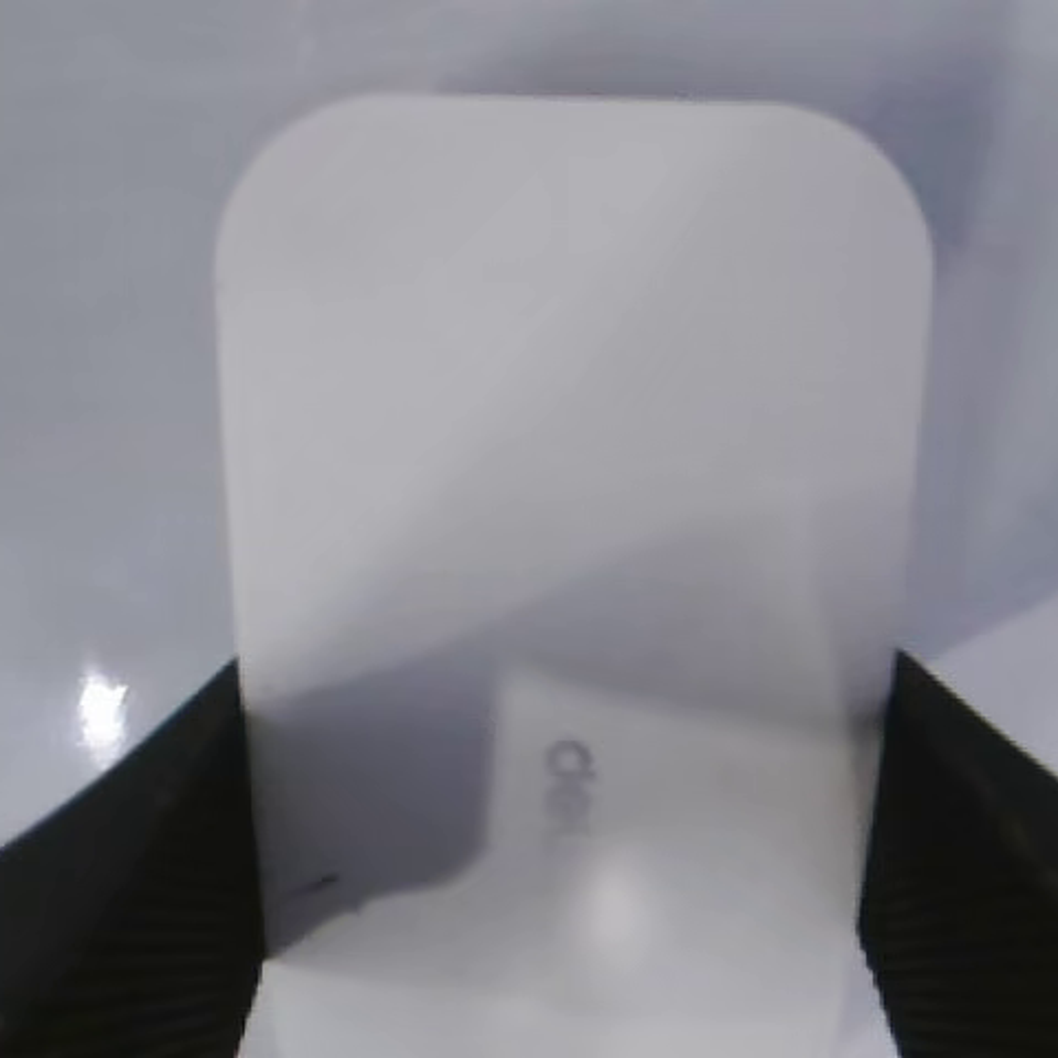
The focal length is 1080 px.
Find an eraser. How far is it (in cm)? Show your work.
Position in the image: (569, 397)
Opposite edges: (232, 577), (902, 577)
Size in the image = 902 - 232 = 670 px
Actual size: about 6.0 cm
Distance = focal length * actual size / size in the image = 1080 * 6.0 / 670 = 9.7 cm
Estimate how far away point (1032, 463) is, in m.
0.130
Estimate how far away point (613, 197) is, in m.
0.088
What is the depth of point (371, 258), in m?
0.089
